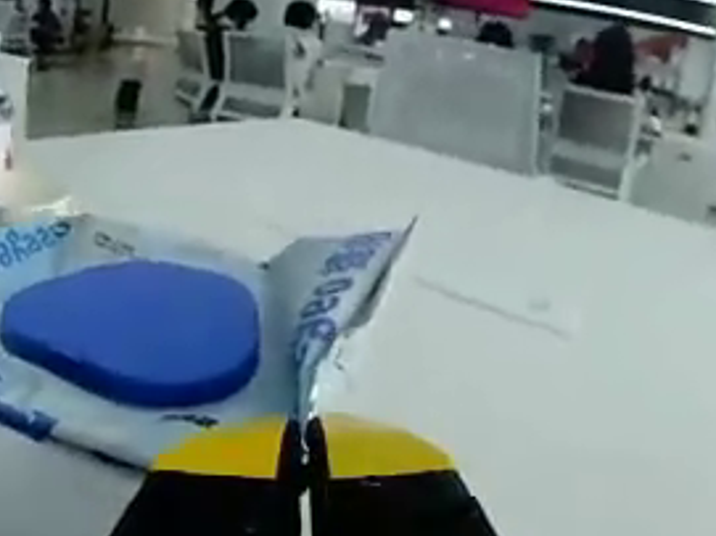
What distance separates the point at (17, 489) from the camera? 8.0 inches
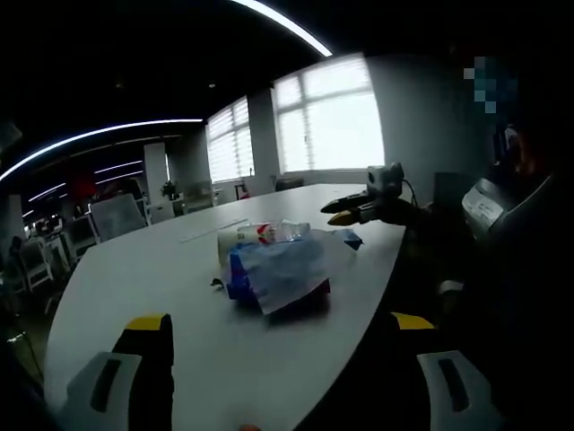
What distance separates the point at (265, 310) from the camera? 8.4 inches
